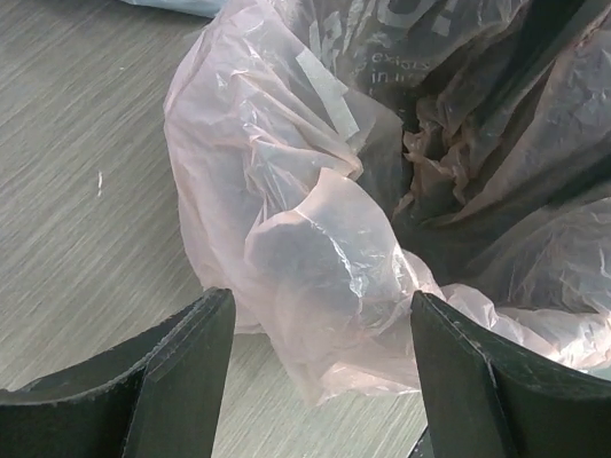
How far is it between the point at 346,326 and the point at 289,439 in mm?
274

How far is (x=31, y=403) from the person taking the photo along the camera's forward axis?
0.162ft

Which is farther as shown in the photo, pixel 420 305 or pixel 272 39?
pixel 272 39

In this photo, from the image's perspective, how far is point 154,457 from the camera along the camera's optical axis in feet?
0.27

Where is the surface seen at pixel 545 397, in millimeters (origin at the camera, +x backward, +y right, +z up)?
(-58, 32, -23)

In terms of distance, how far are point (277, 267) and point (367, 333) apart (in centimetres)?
4.0

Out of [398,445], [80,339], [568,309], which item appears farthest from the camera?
[398,445]

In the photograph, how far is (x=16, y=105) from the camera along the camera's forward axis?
0.40 m

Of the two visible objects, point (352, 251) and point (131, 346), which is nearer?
point (131, 346)

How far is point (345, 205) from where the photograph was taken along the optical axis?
0.519 ft

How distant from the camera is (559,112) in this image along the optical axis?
0.27 meters

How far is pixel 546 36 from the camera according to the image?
164mm

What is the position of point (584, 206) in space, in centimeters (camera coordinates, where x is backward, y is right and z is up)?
(-24.3, 15.6, 1.3)

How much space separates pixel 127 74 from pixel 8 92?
0.319 feet

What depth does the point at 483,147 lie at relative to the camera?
1.092ft

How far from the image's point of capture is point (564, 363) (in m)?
0.17

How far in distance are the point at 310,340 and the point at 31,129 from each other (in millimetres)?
351

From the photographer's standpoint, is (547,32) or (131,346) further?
(547,32)

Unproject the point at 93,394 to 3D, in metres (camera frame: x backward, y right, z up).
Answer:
(-0.063, -0.030, -0.023)

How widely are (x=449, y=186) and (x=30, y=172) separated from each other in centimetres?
35.3

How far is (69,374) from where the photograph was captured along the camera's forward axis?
0.263 ft

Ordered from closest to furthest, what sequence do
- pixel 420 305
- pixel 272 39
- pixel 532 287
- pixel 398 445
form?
pixel 420 305, pixel 272 39, pixel 532 287, pixel 398 445

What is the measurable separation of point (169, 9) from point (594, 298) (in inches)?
17.36
